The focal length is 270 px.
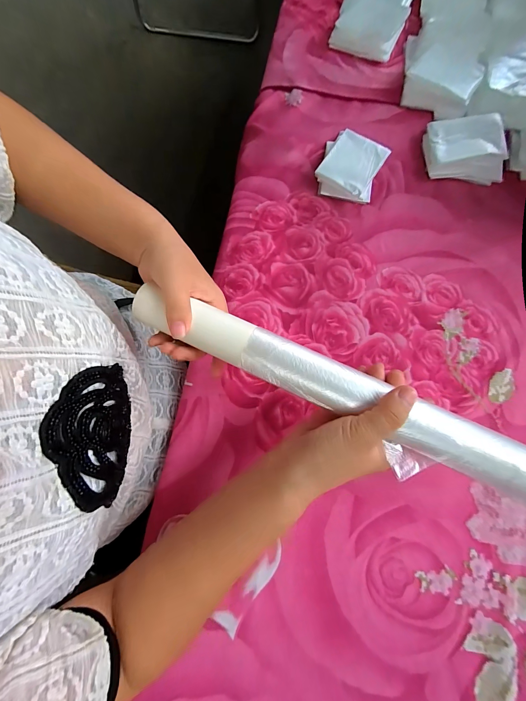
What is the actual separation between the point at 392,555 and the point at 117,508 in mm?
288

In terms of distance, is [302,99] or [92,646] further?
[302,99]

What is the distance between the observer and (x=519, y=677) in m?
0.263

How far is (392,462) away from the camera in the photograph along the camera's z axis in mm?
203

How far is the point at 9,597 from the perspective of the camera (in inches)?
5.60

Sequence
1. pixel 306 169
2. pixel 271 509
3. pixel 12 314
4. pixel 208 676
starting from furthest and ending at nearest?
pixel 306 169 → pixel 208 676 → pixel 271 509 → pixel 12 314

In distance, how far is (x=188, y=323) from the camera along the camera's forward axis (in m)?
0.221

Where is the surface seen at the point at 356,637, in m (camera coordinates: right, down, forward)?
(0.092, 0.282, 0.269)

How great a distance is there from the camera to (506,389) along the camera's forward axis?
0.311 metres

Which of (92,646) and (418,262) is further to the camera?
(418,262)

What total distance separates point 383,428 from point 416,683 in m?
0.283

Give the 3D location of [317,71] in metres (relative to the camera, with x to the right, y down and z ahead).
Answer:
(0.076, -0.390, 0.384)

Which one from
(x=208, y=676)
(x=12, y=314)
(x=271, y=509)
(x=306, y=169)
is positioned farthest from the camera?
(x=306, y=169)

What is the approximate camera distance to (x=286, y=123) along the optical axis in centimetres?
37.3

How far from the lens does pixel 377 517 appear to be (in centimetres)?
29.0

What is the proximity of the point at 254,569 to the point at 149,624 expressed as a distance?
0.111 m

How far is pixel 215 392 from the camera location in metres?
0.315

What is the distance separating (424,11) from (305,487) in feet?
2.108

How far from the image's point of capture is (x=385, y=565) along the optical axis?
28.2cm

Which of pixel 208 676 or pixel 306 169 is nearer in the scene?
pixel 208 676

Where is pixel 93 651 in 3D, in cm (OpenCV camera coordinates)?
(-10.7, 19.0, 17.3)

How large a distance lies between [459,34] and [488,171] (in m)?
0.192

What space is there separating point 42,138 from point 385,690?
23.11 inches
